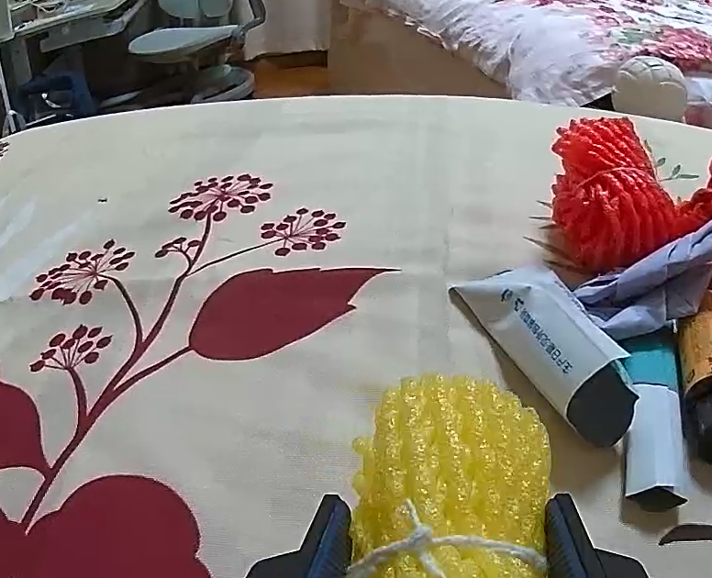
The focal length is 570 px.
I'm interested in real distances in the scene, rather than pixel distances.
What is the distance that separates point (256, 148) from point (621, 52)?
0.532 metres

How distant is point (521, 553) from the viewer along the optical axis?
8.7 centimetres

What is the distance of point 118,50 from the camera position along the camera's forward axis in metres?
2.439

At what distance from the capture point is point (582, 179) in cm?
22.8

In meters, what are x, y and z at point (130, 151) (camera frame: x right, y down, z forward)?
(-0.164, -0.102, 0.380)

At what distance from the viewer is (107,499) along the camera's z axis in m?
0.157

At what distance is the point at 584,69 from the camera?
2.084ft

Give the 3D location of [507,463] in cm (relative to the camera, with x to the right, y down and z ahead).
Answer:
(2.9, 3.4, 10.4)

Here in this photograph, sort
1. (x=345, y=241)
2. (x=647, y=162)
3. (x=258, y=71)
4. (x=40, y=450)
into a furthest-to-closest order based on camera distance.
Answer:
(x=258, y=71)
(x=345, y=241)
(x=647, y=162)
(x=40, y=450)

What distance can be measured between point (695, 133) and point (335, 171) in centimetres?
30.2

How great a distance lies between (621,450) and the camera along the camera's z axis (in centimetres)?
16.1

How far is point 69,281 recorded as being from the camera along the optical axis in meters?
0.254

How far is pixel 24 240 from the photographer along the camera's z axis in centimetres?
29.3

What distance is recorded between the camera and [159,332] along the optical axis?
0.219 meters

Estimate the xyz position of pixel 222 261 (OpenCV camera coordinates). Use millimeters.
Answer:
(-61, -14, 256)

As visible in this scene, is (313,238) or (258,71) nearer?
(313,238)

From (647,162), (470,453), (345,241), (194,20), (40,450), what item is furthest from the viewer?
(194,20)

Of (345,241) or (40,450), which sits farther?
(345,241)

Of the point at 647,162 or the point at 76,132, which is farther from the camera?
the point at 76,132

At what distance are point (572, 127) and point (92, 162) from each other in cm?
31.9

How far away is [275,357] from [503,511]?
4.86 inches

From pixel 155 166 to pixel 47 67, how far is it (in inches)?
88.16

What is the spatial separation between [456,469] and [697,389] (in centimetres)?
11.0
